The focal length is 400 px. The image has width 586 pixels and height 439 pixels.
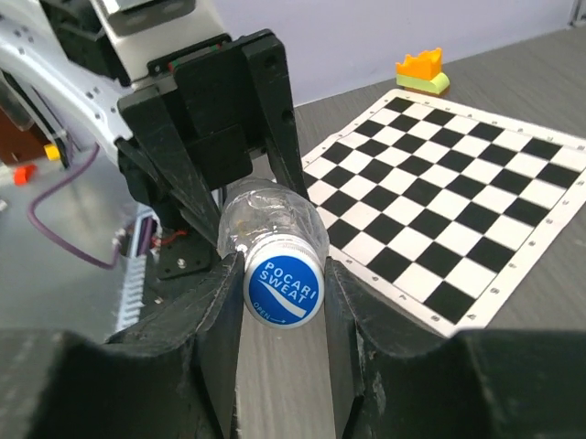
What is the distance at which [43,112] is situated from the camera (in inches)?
28.64

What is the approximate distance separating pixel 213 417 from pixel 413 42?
79.3 cm

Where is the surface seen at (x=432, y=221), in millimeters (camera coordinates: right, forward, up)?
(162, 459, -3)

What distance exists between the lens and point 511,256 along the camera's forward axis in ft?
1.33

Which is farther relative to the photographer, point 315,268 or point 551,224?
point 551,224

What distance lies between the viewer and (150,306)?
46.1 centimetres

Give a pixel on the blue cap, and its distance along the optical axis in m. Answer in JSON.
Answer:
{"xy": [283, 291], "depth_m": 0.141}

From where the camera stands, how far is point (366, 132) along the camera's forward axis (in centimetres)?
60.8

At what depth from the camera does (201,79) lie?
0.22m

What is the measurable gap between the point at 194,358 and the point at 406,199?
1.475ft

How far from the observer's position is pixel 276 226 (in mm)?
165

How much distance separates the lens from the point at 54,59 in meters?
0.43

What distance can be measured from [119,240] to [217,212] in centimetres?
38.6

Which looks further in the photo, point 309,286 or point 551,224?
point 551,224

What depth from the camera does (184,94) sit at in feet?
0.72

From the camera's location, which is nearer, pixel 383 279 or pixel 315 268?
pixel 315 268

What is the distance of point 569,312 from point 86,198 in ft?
2.22

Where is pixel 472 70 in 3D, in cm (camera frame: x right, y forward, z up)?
(30.2, 66.2, 25.0)
